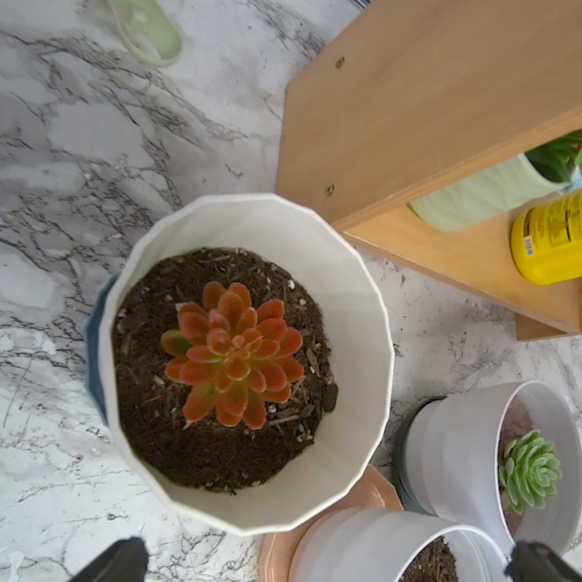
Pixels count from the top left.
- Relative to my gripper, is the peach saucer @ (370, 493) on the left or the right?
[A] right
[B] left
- [A]
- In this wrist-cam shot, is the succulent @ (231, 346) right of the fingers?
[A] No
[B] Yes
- [A]
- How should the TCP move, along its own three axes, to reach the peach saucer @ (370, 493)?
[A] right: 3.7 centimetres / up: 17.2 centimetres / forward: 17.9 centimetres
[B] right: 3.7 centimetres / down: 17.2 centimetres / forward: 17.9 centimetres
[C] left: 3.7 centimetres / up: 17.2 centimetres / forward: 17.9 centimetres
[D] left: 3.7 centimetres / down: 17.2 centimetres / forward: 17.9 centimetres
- [B]
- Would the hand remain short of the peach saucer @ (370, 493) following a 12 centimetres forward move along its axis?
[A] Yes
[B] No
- [A]
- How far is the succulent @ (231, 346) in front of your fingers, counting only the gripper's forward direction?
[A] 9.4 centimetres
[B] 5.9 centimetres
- [A]
